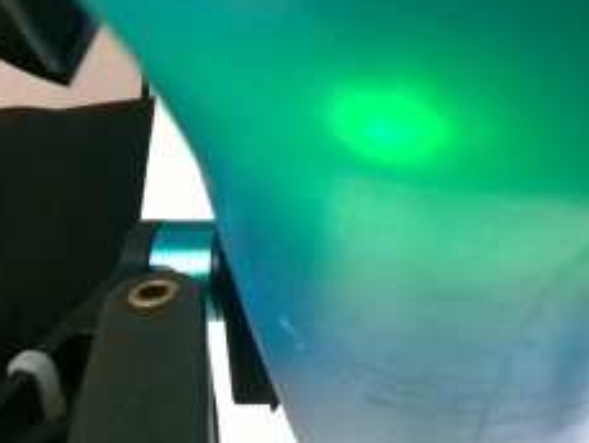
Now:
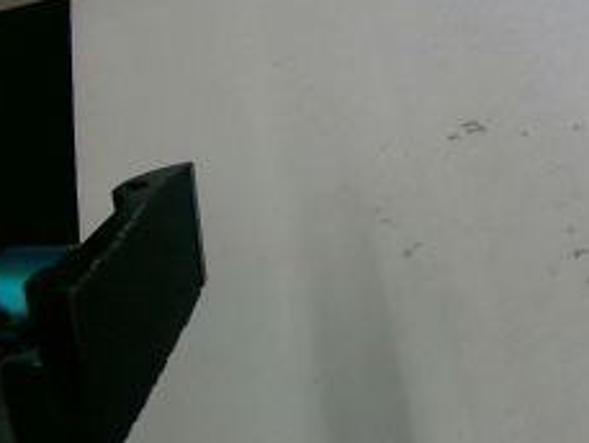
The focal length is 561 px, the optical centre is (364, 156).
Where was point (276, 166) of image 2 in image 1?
hidden
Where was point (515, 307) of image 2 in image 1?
out of view
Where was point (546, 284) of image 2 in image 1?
out of view
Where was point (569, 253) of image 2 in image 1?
out of view
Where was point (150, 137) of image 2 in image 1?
hidden
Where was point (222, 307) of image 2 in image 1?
out of view
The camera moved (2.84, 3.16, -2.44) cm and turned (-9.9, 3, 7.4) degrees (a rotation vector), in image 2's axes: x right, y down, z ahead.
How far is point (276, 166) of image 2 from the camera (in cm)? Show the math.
Same point in image 1: hidden, so can't triangulate
Depth by eye ~ 22.7 cm
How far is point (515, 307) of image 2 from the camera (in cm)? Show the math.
Same point in image 1: out of view, so can't triangulate
Depth by eye ~ 20.1 cm
